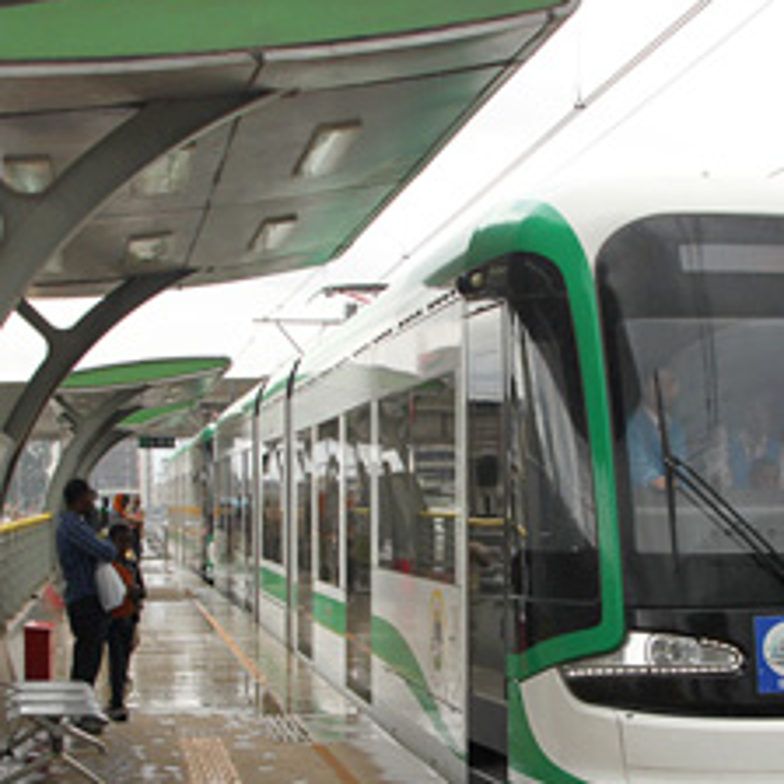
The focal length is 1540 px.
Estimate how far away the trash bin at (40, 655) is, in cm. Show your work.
Edge pixels: (38, 622), (39, 681)
Actual size ≈ 39.7 cm
Size in pixels = √((39 − 38)² + (681 − 622)²) = 59 px
Depth = focal length × actual size / size in pixels = 1540 × 39.7 / 59 = 1036.2 cm
